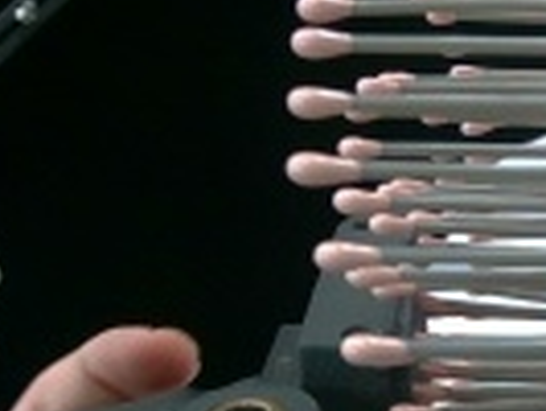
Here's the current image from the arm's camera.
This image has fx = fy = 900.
point <39, 347> depth estimate ... 115.4 cm.
point <248, 376> depth estimate ... 122.9 cm.
point <100, 310> depth estimate ... 118.0 cm.
